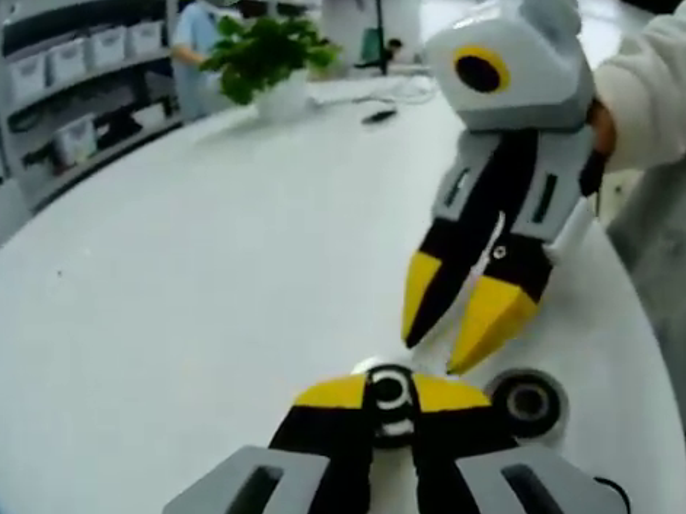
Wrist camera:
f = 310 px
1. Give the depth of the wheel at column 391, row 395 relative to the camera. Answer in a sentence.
The photo places the wheel at column 391, row 395 at a depth of 123 millimeters.
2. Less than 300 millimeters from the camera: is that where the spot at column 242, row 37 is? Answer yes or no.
No
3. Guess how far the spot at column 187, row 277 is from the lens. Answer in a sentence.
In camera coordinates, the spot at column 187, row 277 has a depth of 241 millimeters.
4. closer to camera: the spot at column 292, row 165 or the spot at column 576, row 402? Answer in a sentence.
Between the spot at column 292, row 165 and the spot at column 576, row 402, the one closer to the camera is the spot at column 576, row 402.
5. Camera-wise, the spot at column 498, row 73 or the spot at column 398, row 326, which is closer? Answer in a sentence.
Of the spot at column 498, row 73 and the spot at column 398, row 326, nearest the camera position is the spot at column 498, row 73.
